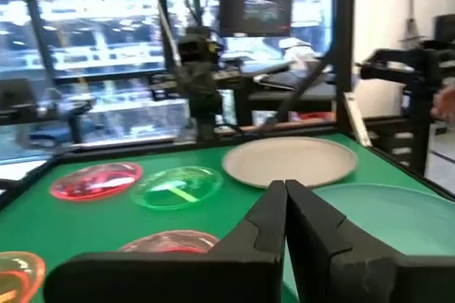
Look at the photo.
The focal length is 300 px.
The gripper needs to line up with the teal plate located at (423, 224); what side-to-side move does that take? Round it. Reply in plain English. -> Roughly 8 inches right for the teal plate.
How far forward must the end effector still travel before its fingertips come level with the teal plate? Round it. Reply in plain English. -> The teal plate is 9 inches ahead.
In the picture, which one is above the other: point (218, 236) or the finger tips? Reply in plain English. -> The finger tips appear above point (218, 236) in the picture.
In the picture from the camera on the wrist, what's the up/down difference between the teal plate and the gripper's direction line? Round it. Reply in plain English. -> Target offset 7 inches down.
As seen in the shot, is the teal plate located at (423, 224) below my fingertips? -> Yes.
